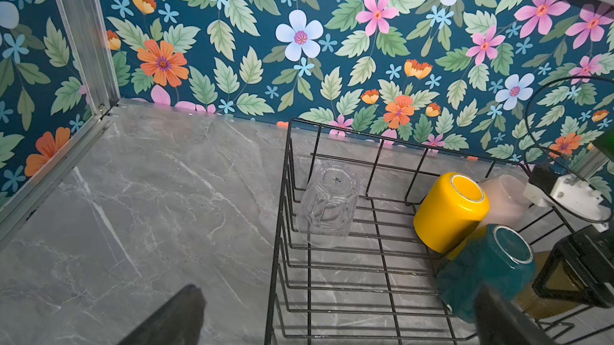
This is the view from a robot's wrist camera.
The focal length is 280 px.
> Cropping away the half of the image without the yellow mug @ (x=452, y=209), which half would be kept, right or left?
right
> If you push the yellow mug toward the centre of the photo, on which side of it are you, right or left?
right
